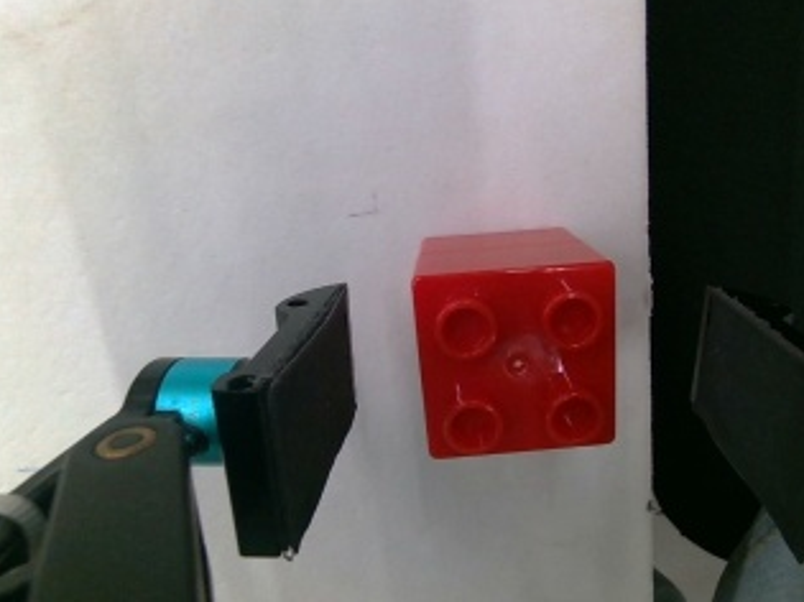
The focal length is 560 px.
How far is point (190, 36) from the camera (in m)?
0.112
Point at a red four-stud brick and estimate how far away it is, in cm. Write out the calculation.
Location: (516, 343)
Edges: (418, 349), (614, 335)
Size in pixels = √((614 - 418)² + (349 - 335)²) = 196 px
True size ≈ 3.0 cm
Distance = focal length · true size / size in pixels = 560 · 3.0 / 196 = 8.6 cm
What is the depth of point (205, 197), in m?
0.120
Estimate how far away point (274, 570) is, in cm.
14.3
